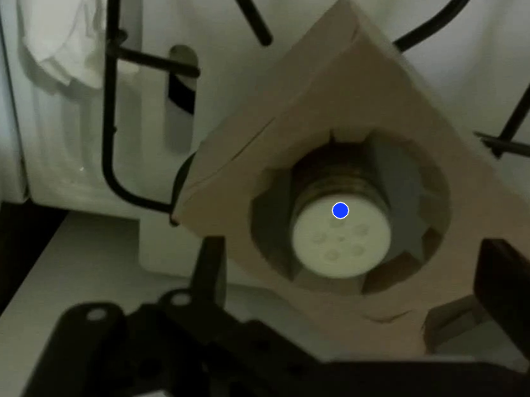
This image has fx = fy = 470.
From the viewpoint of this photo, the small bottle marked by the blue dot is 6.9 in away.
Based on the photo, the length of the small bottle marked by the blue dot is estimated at 2.2 in.
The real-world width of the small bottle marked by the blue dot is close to 1.5 in.
